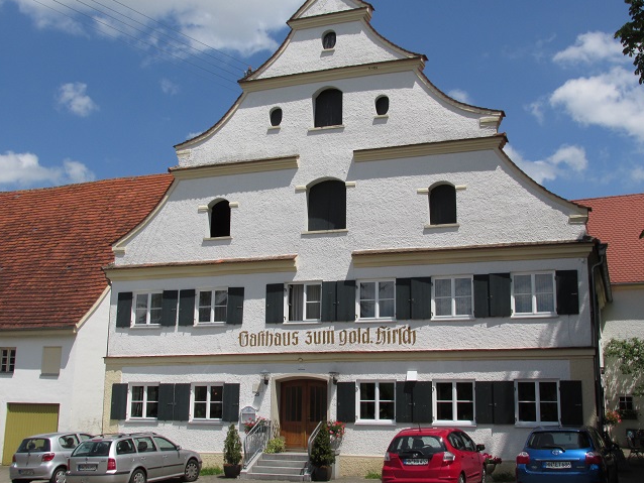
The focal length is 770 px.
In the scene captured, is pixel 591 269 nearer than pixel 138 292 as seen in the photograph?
Yes

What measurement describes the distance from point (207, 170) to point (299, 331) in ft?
20.7

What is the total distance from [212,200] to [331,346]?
646 cm

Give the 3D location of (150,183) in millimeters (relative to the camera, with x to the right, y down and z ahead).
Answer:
(-7312, -2503, 32897)

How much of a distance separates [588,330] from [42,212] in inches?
927

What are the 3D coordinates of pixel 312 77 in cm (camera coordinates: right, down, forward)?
(-31, -527, 2460)

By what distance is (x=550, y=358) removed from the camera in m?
20.4

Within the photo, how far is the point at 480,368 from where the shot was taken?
2105 centimetres

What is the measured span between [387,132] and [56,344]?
1352 cm

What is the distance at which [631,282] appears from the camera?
30.4 metres

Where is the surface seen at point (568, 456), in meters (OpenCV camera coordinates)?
(4.94, 4.30, 15.44)

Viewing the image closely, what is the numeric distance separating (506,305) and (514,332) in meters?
0.76

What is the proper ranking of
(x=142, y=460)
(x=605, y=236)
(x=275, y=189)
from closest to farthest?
(x=142, y=460)
(x=275, y=189)
(x=605, y=236)

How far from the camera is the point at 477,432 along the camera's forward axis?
20.8 meters

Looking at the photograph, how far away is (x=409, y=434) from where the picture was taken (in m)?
16.7

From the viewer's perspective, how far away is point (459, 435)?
17.6 meters

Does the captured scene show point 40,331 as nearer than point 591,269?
No

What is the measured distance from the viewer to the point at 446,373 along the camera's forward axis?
2142cm

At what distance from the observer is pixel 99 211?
3203 cm

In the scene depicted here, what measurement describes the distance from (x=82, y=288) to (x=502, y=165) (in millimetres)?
15421

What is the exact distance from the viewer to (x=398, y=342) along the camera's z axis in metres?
22.0

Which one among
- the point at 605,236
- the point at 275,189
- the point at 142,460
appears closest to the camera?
the point at 142,460

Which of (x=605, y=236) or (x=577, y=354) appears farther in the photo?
(x=605, y=236)
